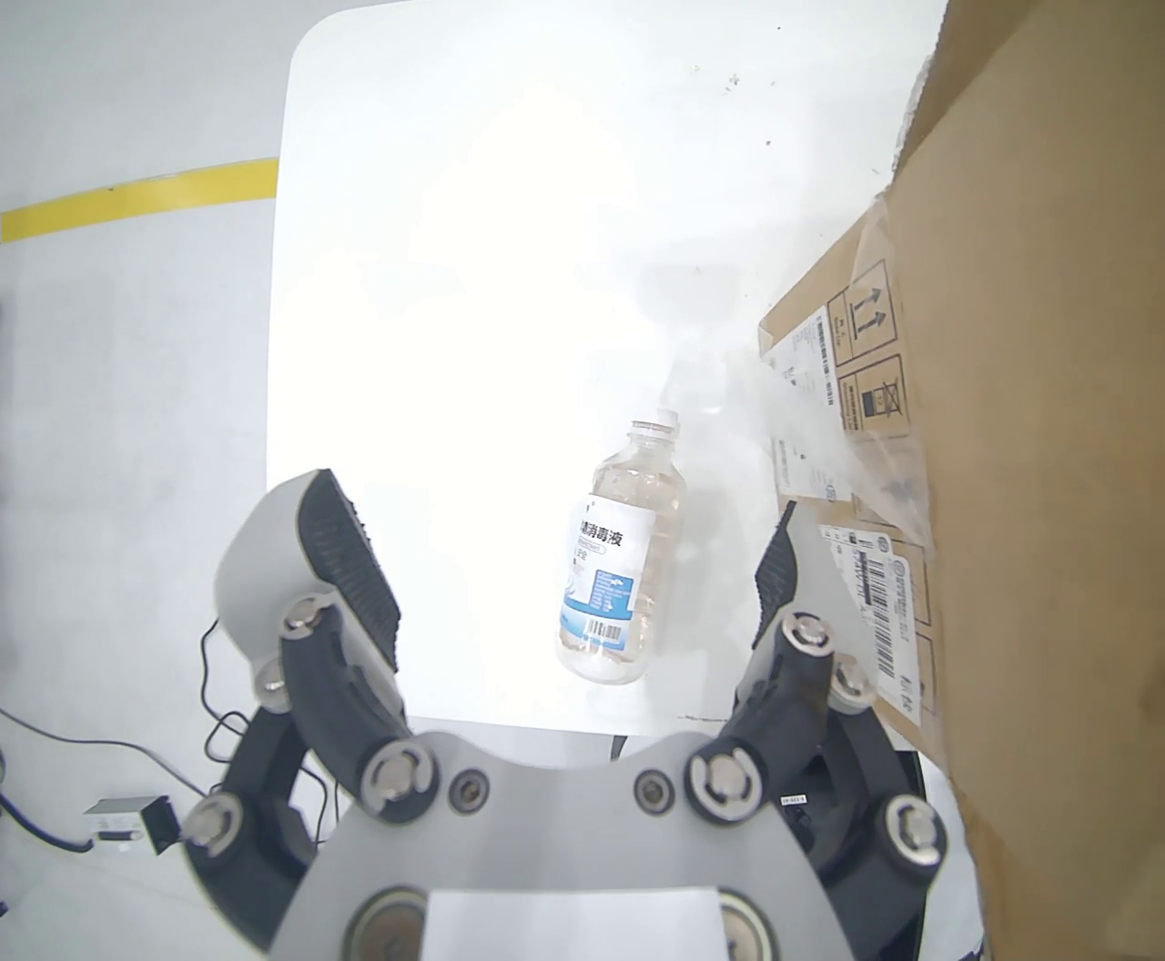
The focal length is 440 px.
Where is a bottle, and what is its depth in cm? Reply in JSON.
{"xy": [621, 565], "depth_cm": 26.4}
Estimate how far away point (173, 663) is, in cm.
102.9
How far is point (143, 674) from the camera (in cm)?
103.3
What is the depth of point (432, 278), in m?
0.345
